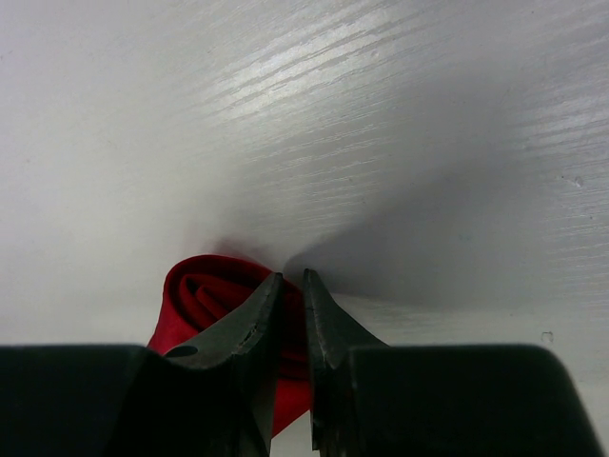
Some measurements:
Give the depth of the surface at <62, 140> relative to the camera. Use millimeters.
Around 165 mm.

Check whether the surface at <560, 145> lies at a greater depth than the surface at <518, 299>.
No.

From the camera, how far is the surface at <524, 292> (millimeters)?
Around 118 mm.

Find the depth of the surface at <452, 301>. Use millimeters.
Around 131 mm.

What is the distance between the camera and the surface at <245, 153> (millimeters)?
Around 131 mm.

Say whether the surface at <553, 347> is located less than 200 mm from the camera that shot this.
Yes.

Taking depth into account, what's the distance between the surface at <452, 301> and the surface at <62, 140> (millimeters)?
Around 176 mm.

